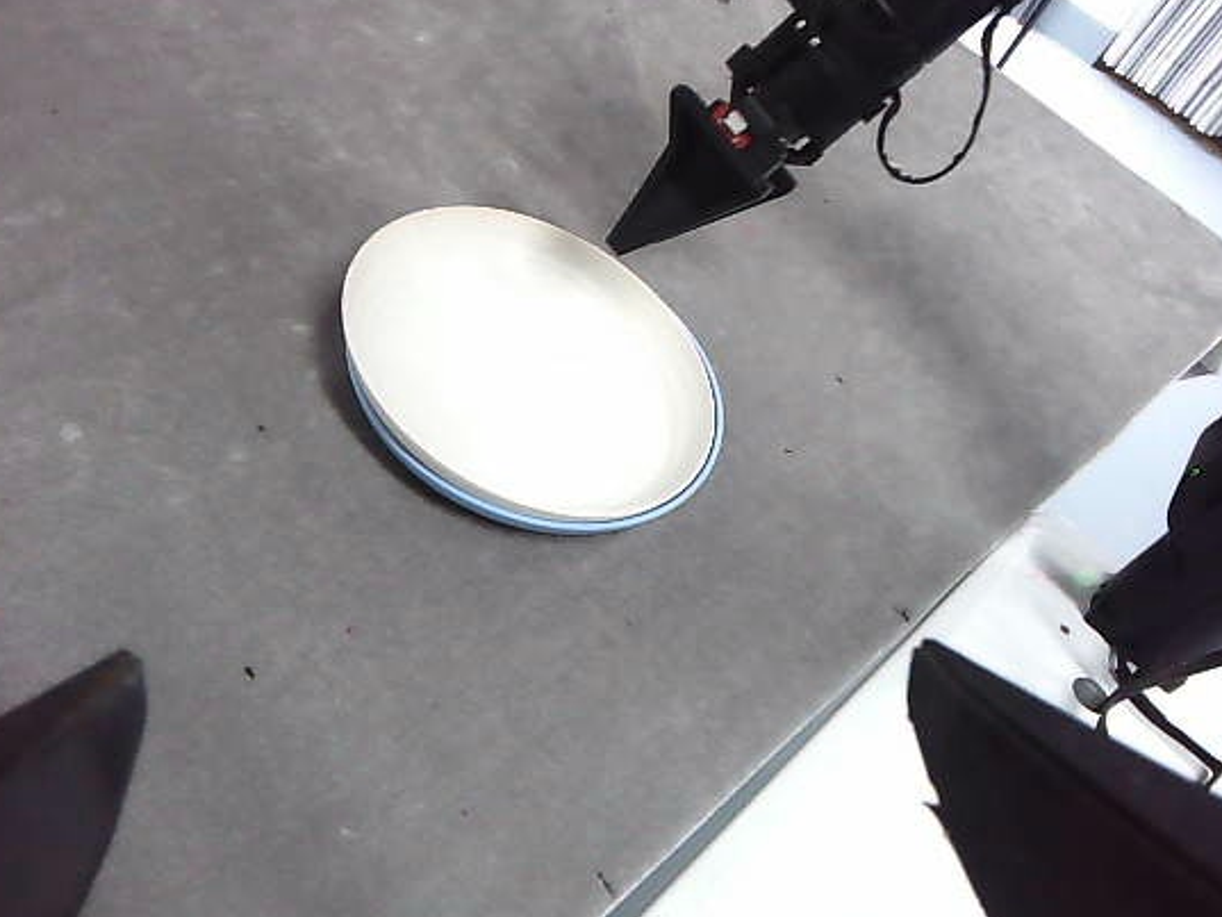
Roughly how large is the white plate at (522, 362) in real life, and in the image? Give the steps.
True span ≈ 20.2 cm
Edges: (365, 246), (685, 495)
Span in the image = √((685 - 365)² + (495 - 246)²) = 405 px
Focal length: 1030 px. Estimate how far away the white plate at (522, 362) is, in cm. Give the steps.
Depth = focal length × true span / span in the image = 1030 × 20.2 / 405 = 51.4 cm
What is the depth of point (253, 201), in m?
0.578
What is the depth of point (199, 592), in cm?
42.1
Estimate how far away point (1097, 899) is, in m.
0.087
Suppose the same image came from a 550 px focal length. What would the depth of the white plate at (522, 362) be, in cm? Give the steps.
Depth = focal length × true span / span in the image = 550 × 20.2 / 405 = 27.4 cm
